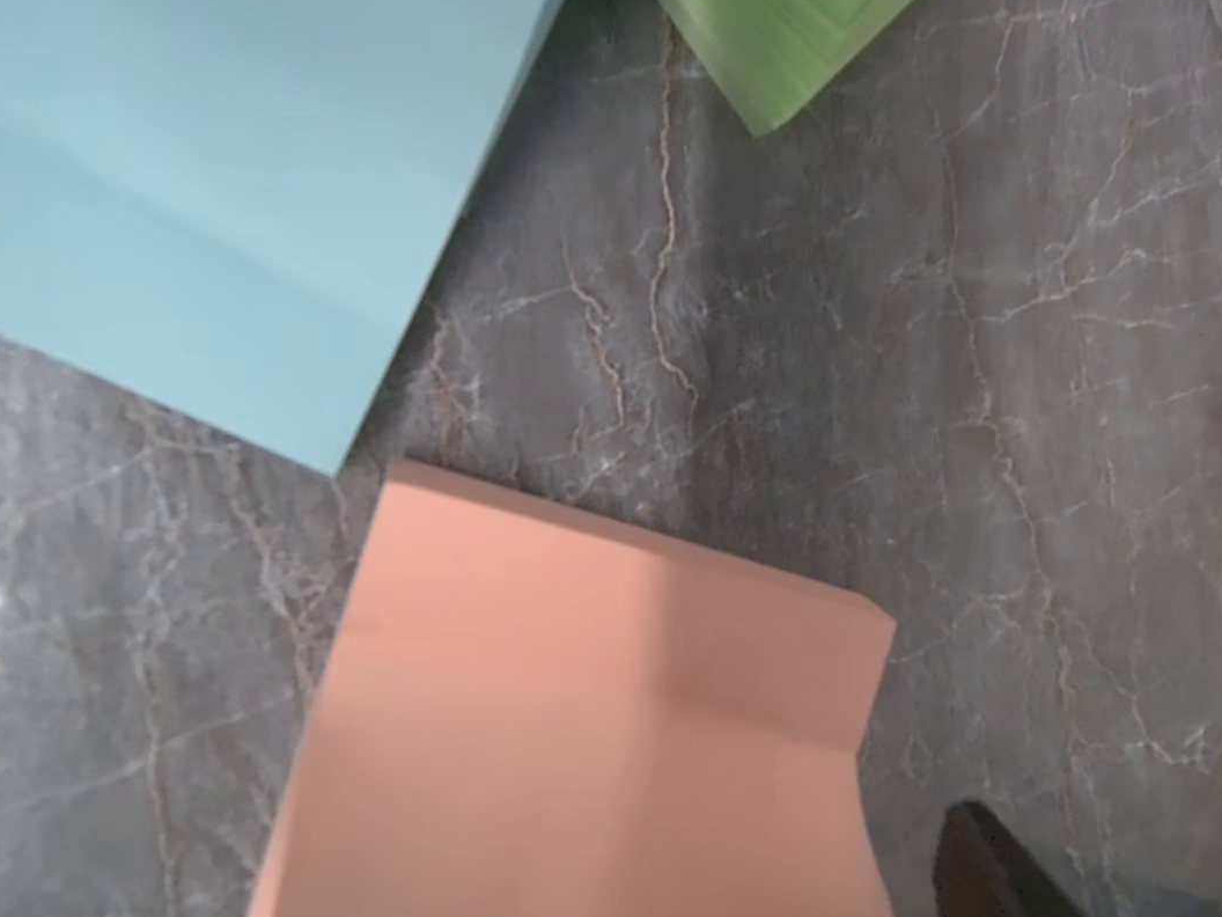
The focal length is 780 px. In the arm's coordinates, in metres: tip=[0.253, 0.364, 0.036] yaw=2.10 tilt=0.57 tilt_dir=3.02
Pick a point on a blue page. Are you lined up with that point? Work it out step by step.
Blue page: at (78, 21)
Where the gripper would land: (610, 749)
Gap right in the image ~ -0.062 m
Gap up in the image ~ 0.086 m
Image right, in the arm's axes = (cos(yaw), sin(yaw)) = (cos(2.10), sin(2.10)) = (-0.505, 0.863)
Image up, in the arm's axes = (-sin(yaw), cos(yaw)) = (-0.863, -0.505)
Move = gap right * image right + gap up * image up = -0.062 * (-0.505, 0.863) + 0.086 * (-0.863, -0.505) = (-0.043, -0.097) m
Goal = tip + move = (0.253, 0.364) + (-0.043, -0.097) = (0.210, 0.267) m
Length of the move = sqrt((-0.043)**2 + (-0.097)**2) = 0.106 m
Lined up (within 0.02 m)? 0.106 >= 0.02, so no
